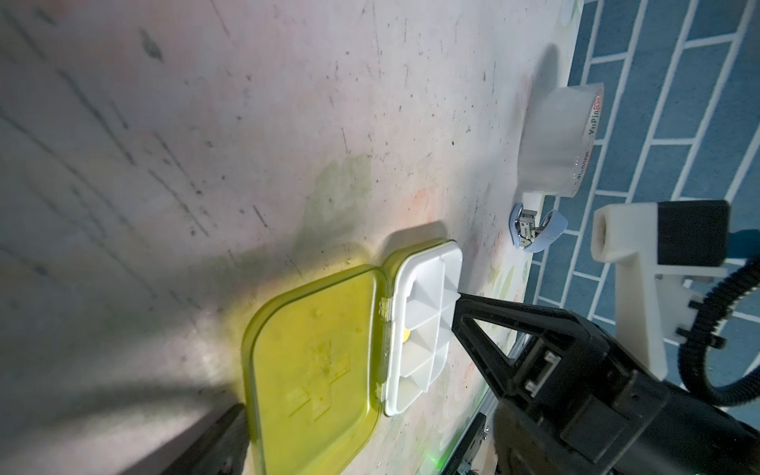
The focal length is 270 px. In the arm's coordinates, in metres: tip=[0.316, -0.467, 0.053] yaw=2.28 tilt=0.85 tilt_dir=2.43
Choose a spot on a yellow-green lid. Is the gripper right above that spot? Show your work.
Yellow-green lid: at (312, 340)
Spot straight below the gripper: (315, 360)
Offset right in the image ≈ -0.001 m
Offset up in the image ≈ 0.010 m
Image right, in the arm's axes = (cos(yaw), sin(yaw)) = (cos(2.28), sin(2.28)) = (-0.651, 0.759)
Image up, in the arm's axes = (-sin(yaw), cos(yaw)) = (-0.759, -0.651)
Move = offset right × image right + offset up × image up = -0.001 × (-0.651, 0.759) + 0.010 × (-0.759, -0.651) = (-0.007, -0.007) m
Goal = tip + move = (0.316, -0.467) + (-0.007, -0.007) = (0.309, -0.474) m
Length of the move = √((-0.007)² + (-0.007)²) = 0.010 m
Lined up (within 0.02 m)? 0.010 < 0.02, so yes
